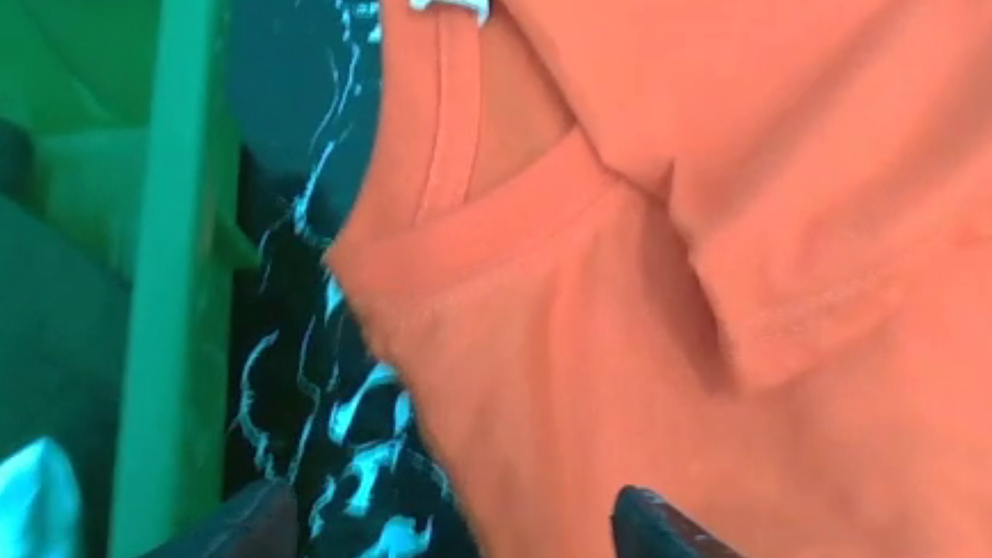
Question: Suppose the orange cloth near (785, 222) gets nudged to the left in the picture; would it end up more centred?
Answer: yes

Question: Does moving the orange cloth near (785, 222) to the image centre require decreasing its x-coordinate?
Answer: yes

